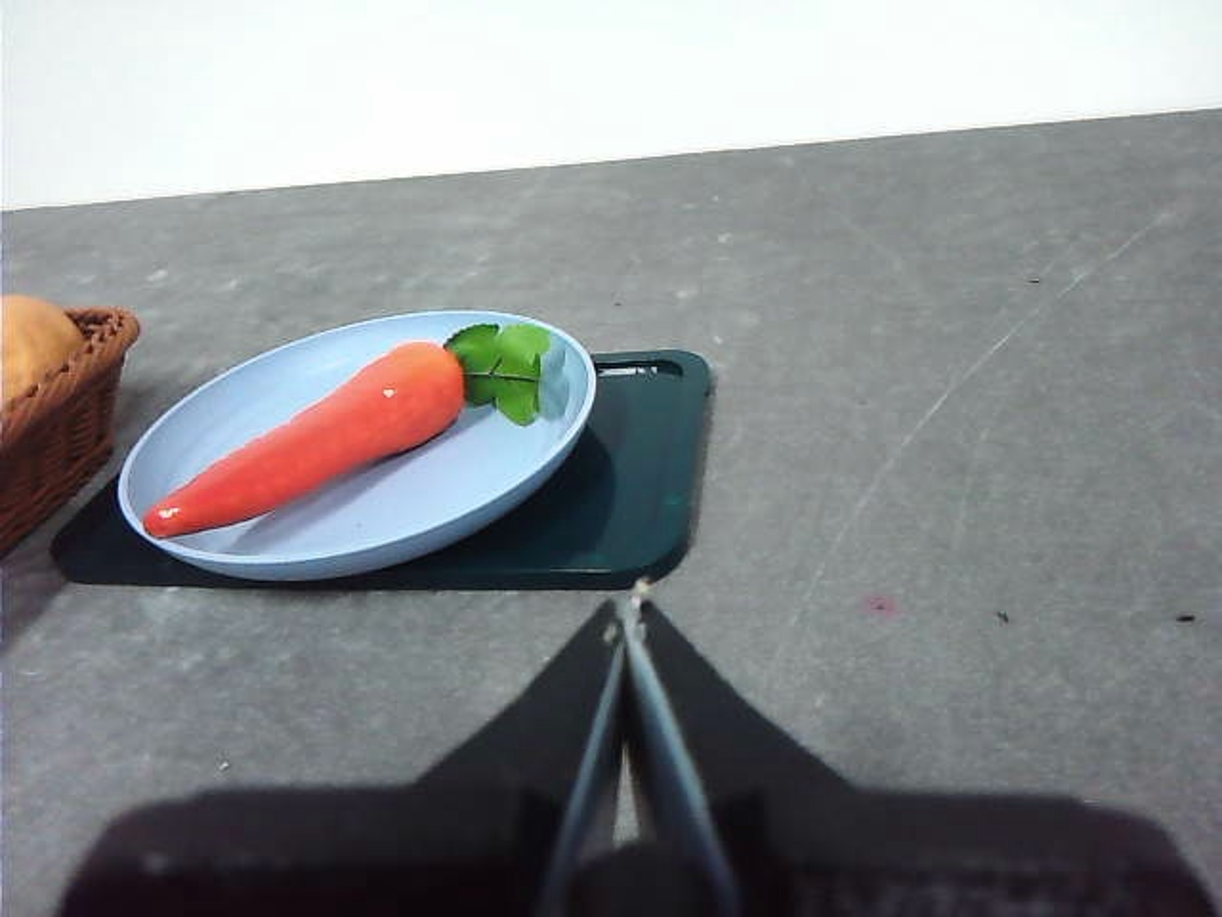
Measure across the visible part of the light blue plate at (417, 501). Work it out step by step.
Real size ≈ 18.6 cm
Edges: (125, 515), (595, 380)
Apparent size = sqrt((595 - 125)^2 + (515 - 380)^2) = 489 px
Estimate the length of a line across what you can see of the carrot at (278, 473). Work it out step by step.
Real size ≈ 13.1 cm
Edges: (174, 536), (461, 364)
Apparent size = sqrt((461 - 174)^2 + (536 - 364)^2) = 335 px
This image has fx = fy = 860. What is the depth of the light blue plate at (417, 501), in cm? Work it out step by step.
Distance from the camera = focal length * real size / apparent size = 860 * 18.6 / 489 = 32.7 cm
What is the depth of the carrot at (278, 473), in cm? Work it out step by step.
Distance from the camera = focal length * real size / apparent size = 860 * 13.1 / 335 = 33.6 cm
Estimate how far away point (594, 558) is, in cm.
31.4
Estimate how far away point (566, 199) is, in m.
0.68
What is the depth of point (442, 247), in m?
0.62
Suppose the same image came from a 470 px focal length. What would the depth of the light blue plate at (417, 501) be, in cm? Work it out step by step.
Distance from the camera = focal length * real size / apparent size = 470 * 18.6 / 489 = 17.9 cm
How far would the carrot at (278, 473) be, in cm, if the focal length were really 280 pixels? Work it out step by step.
Distance from the camera = focal length * real size / apparent size = 280 * 13.1 / 335 = 10.9 cm
